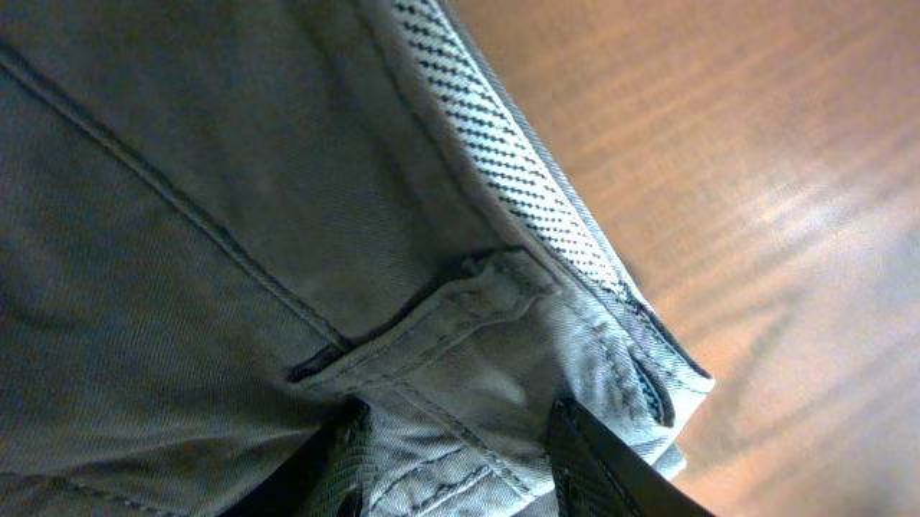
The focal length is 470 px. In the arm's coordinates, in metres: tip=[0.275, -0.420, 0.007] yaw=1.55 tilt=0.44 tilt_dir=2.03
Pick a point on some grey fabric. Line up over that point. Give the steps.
Grey fabric: at (269, 259)
Spot straight below the gripper: (446, 406)
Offset right in the image: about -0.033 m
Offset up in the image: about 0.034 m
Image right, in the arm's axes = (cos(yaw), sin(yaw)) = (cos(1.55), sin(1.55)) = (0.021, 1.000)
Image up, in the arm's axes = (-sin(yaw), cos(yaw)) = (-1.000, 0.021)
Move = offset right * image right + offset up * image up = -0.033 * (0.021, 1.000) + 0.034 * (-1.000, 0.021) = (-0.035, -0.032) m
Goal = tip + move = (0.275, -0.420) + (-0.035, -0.032) = (0.240, -0.452) m
Distance to move = sqrt((-0.035)^2 + (-0.032)^2) = 0.047 m
Lined up before moving (within 0.02 m)? 0.047 >= 0.02, so no
